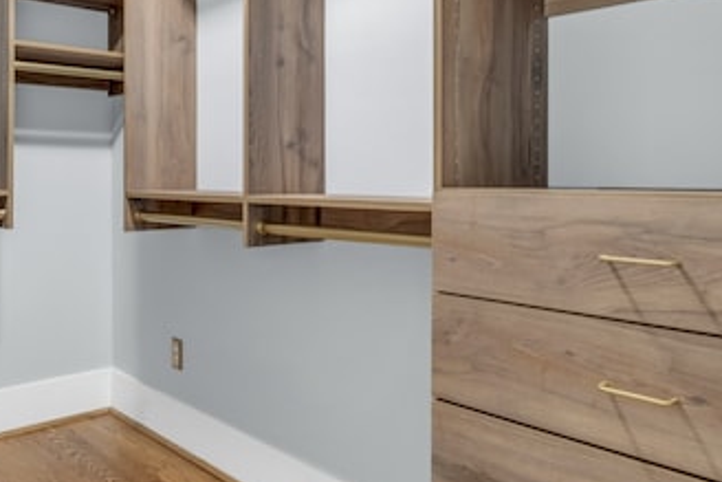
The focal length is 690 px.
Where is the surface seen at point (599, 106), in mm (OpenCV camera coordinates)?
(502, -290, 1523)

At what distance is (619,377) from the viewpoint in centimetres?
110

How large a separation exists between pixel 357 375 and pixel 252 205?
1.85 ft

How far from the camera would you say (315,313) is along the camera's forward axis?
2.14 meters

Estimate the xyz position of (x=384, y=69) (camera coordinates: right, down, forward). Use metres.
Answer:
(0.06, -0.47, 1.89)

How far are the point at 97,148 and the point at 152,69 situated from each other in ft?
2.23

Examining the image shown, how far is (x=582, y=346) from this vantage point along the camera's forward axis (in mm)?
1138

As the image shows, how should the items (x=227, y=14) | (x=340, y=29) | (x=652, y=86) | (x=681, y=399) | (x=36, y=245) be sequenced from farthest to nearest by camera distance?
(x=36, y=245) → (x=227, y=14) → (x=340, y=29) → (x=652, y=86) → (x=681, y=399)

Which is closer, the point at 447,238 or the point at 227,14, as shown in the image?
the point at 447,238

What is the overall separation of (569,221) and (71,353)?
247cm

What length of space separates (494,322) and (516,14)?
2.22 feet

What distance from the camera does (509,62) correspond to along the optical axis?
147 cm

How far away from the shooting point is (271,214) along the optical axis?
6.50ft

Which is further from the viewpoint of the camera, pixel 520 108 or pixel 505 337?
pixel 520 108

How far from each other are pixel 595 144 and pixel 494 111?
0.25m

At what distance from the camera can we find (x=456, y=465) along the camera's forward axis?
1.31 metres

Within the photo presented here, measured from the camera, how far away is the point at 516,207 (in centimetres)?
120

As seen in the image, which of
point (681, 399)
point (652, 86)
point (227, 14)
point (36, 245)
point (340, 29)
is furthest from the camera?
point (36, 245)

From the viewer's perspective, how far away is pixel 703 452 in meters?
1.03

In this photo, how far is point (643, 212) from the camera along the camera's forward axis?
105 centimetres

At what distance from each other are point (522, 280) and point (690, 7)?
2.16ft

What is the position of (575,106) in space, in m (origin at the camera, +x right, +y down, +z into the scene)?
(0.46, -0.30, 1.55)
